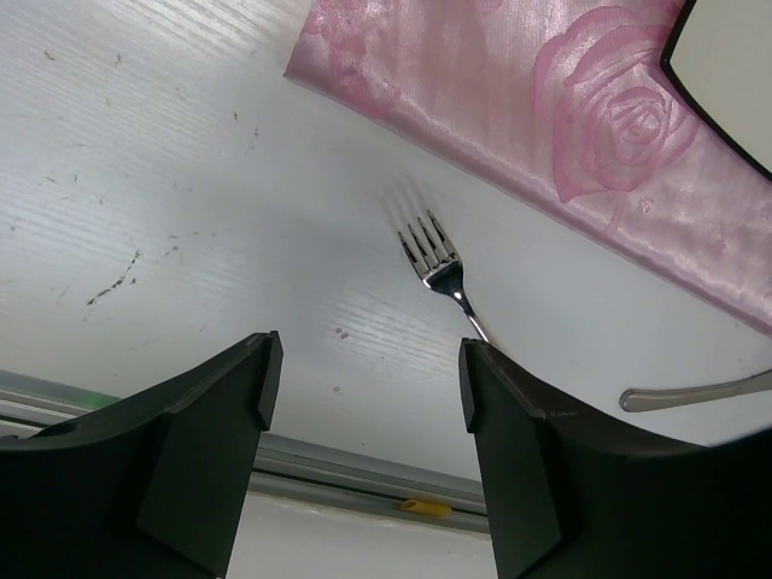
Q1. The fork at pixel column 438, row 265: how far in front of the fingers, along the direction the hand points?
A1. Looks like 10.6 cm.

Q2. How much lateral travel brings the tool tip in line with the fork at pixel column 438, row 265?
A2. I'd say 3.6 cm to the right.

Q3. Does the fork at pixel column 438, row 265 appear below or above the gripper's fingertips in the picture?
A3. In the picture, the fork at pixel column 438, row 265 is above the gripper's fingertips.

